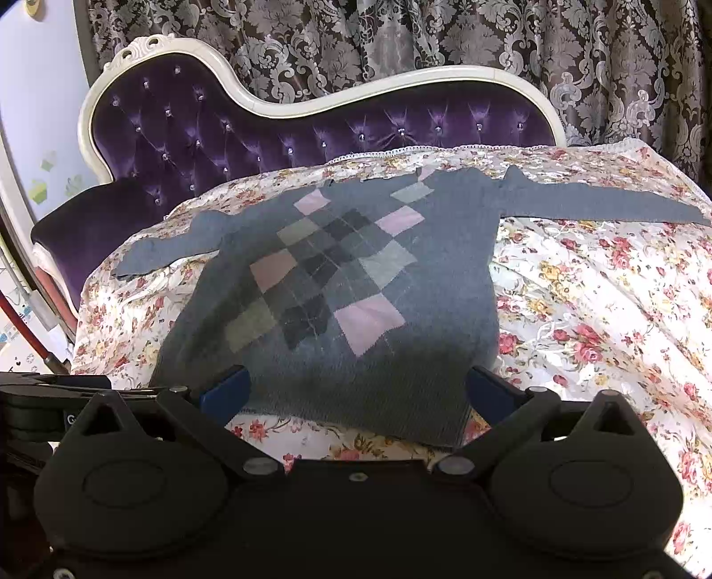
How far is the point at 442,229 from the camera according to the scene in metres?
0.374

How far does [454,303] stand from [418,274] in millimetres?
55

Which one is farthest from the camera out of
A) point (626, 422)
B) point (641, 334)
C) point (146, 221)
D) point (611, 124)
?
point (146, 221)

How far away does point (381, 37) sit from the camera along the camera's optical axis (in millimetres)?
572

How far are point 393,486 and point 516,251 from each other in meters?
0.335

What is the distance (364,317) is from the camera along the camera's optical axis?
0.281 m

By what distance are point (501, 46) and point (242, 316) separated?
0.747m

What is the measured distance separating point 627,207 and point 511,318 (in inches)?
11.98

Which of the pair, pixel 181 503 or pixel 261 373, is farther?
pixel 261 373

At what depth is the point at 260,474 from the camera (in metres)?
0.054

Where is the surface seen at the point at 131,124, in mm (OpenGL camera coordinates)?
(-595, 438, -630)

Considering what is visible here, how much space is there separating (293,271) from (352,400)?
0.623 feet

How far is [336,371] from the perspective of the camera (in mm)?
238

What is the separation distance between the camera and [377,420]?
203mm

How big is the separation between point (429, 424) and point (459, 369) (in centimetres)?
4.8

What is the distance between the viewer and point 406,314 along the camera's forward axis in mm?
275

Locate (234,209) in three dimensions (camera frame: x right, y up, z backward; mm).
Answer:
(-245, 164, -600)

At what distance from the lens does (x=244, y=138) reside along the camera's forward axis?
0.737 meters

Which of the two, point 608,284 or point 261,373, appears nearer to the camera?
point 261,373

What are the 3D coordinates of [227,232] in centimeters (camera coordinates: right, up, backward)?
(-20.8, 9.5, -48.9)

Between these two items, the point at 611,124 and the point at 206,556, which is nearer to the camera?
the point at 206,556

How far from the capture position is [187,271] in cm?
42.9

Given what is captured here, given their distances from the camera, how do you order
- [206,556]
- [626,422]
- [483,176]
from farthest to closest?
[483,176], [626,422], [206,556]
